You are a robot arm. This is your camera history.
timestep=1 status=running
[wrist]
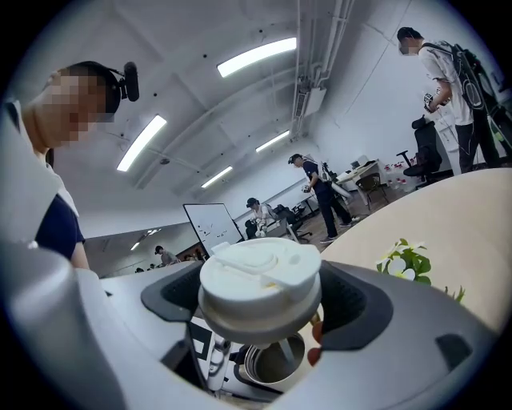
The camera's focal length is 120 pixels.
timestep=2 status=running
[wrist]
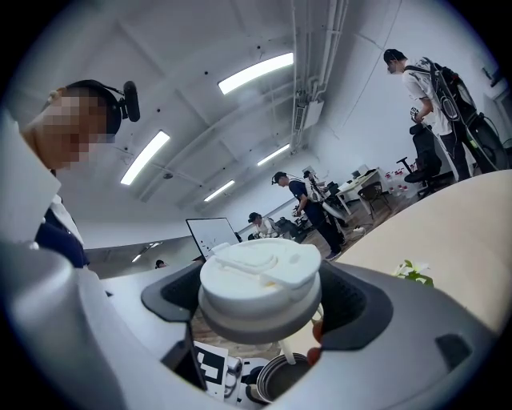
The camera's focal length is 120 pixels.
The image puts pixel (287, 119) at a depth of 320 centimeters.
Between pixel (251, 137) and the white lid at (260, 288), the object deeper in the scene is pixel (251, 137).
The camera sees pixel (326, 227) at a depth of 183 centimeters.
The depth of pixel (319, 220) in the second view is 183 centimeters.
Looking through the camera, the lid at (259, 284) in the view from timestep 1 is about 8 centimeters away.
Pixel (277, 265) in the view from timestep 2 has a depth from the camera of 8 centimeters.
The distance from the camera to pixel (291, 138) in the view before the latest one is 434 centimeters.
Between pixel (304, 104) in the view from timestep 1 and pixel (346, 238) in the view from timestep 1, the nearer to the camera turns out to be pixel (346, 238) in the view from timestep 1.
